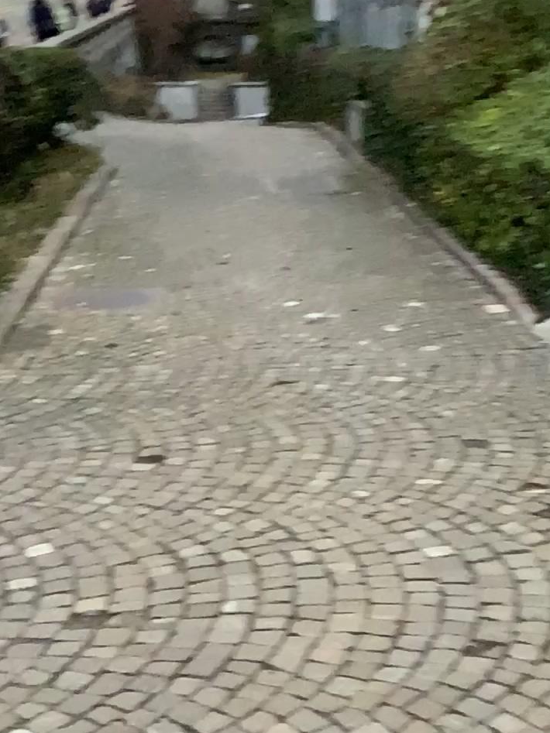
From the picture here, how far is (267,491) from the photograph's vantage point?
4.55 metres

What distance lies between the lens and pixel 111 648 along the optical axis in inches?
133

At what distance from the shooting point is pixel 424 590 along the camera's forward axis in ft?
11.9

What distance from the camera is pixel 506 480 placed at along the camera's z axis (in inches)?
179

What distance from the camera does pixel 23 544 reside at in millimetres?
4177

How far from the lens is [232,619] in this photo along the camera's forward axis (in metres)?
3.51

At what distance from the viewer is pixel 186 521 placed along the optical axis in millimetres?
4311
